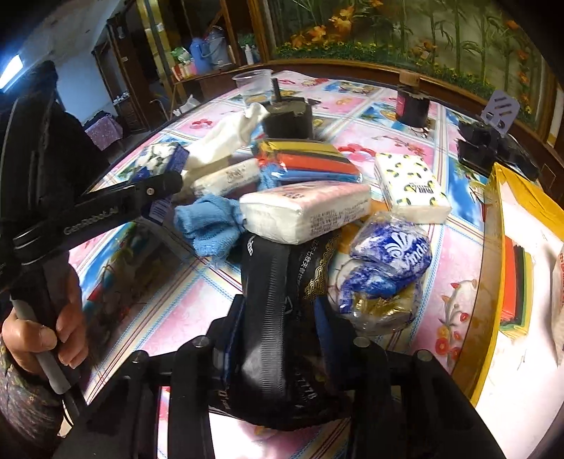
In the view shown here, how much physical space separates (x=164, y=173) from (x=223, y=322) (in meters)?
0.127

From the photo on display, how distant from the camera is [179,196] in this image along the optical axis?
0.212 meters

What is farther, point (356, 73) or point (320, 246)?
point (356, 73)

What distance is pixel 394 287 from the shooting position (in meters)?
0.104

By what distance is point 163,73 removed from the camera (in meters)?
1.513

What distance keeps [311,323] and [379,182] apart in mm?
148

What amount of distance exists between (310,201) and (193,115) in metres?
0.426

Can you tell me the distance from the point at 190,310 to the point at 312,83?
0.583m

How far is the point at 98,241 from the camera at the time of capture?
0.212 m

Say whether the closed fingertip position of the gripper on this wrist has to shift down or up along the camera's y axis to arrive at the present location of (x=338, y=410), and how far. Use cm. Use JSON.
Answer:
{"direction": "down", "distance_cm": 3.4}

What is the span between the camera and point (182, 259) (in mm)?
171

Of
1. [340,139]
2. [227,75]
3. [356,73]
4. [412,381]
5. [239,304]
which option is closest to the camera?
[412,381]

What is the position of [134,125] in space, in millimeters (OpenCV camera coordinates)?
(-2582, -2122, 2811)

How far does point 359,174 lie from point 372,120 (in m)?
0.180

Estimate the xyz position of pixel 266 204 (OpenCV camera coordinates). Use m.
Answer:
(-0.006, -0.020, 0.111)

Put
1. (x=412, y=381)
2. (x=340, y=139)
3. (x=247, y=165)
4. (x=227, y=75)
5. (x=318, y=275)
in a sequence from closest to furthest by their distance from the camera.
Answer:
(x=412, y=381) < (x=318, y=275) < (x=247, y=165) < (x=340, y=139) < (x=227, y=75)

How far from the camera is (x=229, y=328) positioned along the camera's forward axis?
0.084 m

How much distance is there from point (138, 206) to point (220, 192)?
3.27 inches

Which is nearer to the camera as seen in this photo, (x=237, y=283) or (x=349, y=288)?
(x=349, y=288)

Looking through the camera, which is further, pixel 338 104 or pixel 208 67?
pixel 208 67

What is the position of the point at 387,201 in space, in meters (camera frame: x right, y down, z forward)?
(0.092, -0.036, 0.165)

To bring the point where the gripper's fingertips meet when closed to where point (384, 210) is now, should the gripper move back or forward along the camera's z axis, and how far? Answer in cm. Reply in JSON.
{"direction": "forward", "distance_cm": 4.1}

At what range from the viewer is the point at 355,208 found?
0.420 feet

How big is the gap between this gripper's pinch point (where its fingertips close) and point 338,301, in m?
0.037

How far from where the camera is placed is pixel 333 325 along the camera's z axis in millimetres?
85

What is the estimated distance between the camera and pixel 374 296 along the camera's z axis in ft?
0.353

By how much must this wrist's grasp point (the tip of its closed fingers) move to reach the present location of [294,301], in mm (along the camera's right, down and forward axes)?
(6, -8, -25)
